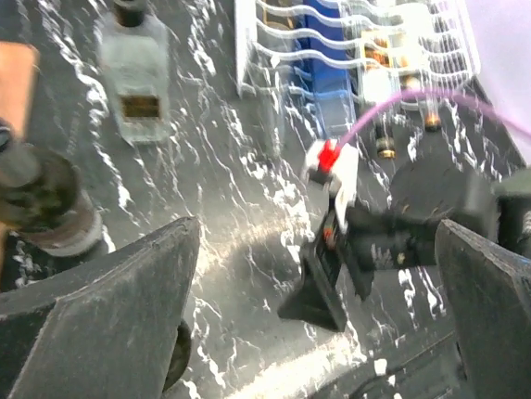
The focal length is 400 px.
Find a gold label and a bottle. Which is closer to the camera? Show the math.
Gold label: pixel (139, 106), depth ≈ 47.4 cm
Bottle: pixel (131, 32), depth ≈ 38.4 cm
Comparison: 38.4 < 47.4
Closer: bottle
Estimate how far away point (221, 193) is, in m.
0.585
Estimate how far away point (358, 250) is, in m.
0.376
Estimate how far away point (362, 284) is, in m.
0.388
